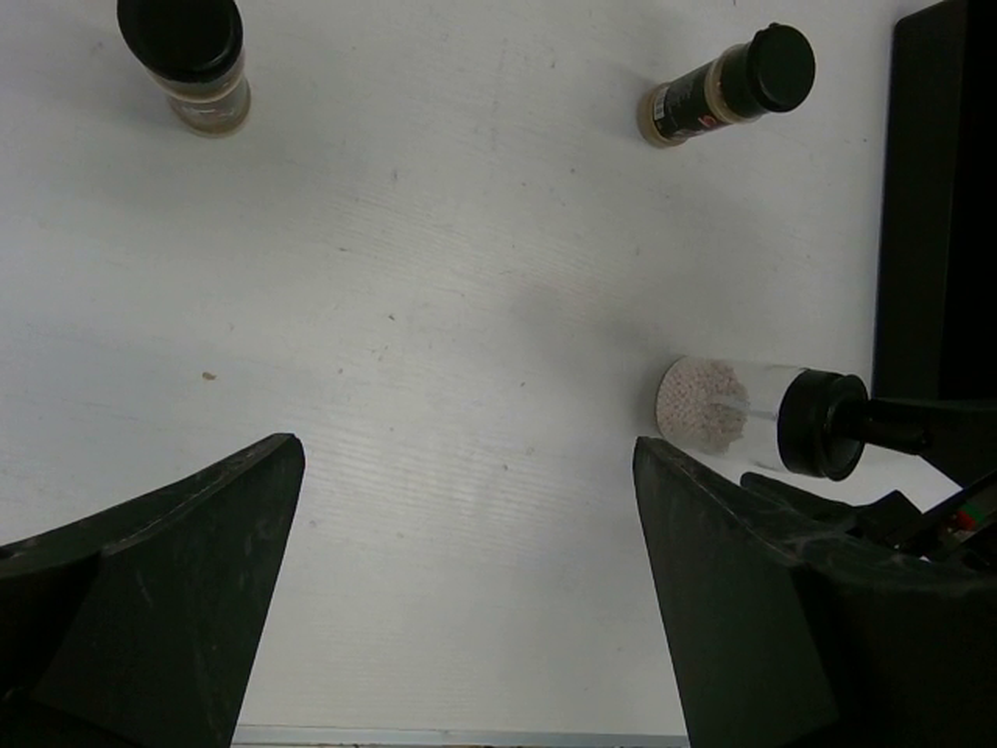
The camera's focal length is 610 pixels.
How distant is the small bottle at column 764, row 77 from the gripper fingertips, in cm? Digits only. Answer: 26.3
